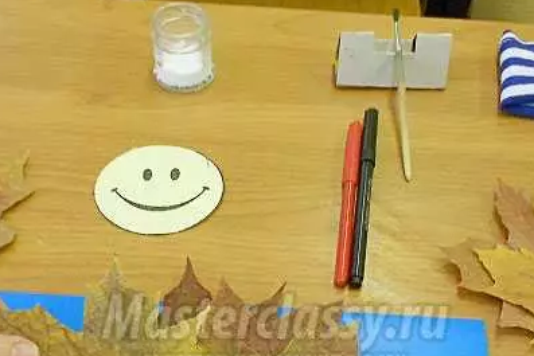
the paintbrush observed depth: 0.733 meters
farther from viewpoint pixel (31, 331) vs pixel (388, 194): pixel (388, 194)
the red marker pen at (347, 204) to pixel (388, 194) dist: 0.032 meters
the red marker pen depth value: 0.683 meters
pixel (186, 302) depth estimate: 0.636 meters
direct distance the paintbrush at (401, 97)–pixel (31, 331): 0.304 meters
